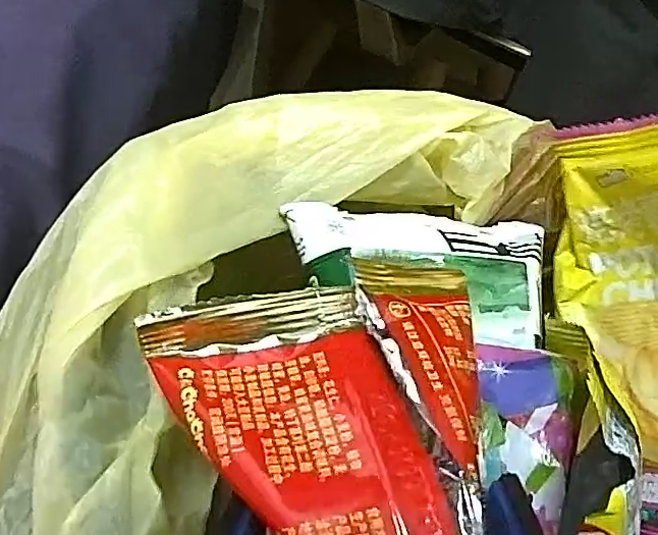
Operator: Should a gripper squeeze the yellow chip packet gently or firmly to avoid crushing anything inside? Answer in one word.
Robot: Gently
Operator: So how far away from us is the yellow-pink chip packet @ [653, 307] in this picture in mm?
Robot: 145
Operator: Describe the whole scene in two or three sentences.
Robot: A translucent pale yellow plastic bag is open and filled with colorful snack-style packets. Red packets with gold printing are at the front, with a green and white packet, a purple patterned one and a yellow chip packet around them. The background is dark.
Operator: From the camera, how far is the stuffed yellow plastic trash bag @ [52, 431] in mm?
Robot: 111
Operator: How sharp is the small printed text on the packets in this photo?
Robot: Somewhat blurry and hard to read
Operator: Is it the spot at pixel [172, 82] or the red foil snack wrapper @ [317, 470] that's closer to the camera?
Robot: red foil snack wrapper @ [317, 470]
